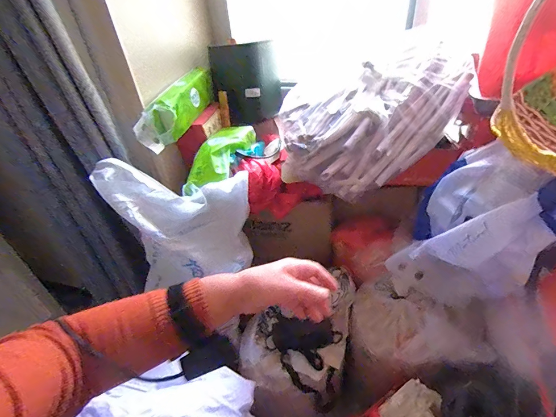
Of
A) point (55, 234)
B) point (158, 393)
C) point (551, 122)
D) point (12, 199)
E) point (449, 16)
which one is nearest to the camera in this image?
point (551, 122)

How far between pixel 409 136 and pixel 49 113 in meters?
0.89

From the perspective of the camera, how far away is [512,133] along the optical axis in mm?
539

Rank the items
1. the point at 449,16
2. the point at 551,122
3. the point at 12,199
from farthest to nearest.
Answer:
1. the point at 12,199
2. the point at 449,16
3. the point at 551,122

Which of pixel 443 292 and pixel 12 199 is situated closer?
pixel 443 292

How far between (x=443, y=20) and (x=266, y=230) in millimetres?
827

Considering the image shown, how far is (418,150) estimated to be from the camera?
756 millimetres

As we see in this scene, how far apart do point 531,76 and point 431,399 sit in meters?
0.78

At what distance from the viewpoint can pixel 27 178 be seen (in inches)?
38.70

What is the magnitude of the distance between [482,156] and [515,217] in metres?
0.16

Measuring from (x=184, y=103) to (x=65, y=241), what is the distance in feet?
2.56

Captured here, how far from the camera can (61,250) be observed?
1.29m

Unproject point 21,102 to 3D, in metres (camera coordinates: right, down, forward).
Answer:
(-0.611, -0.253, 0.757)

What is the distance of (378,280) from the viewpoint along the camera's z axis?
96.5 centimetres

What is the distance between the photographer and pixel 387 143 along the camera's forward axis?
0.74 meters

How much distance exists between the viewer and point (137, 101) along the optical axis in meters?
1.18

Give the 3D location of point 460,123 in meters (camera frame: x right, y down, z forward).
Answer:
(0.576, -0.269, 1.010)

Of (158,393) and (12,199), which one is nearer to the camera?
(158,393)

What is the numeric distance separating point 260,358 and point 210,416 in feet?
0.93

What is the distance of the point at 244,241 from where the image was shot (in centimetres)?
102.5

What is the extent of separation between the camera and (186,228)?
0.89 metres

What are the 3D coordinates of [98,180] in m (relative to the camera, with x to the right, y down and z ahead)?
(-0.437, -0.067, 0.773)
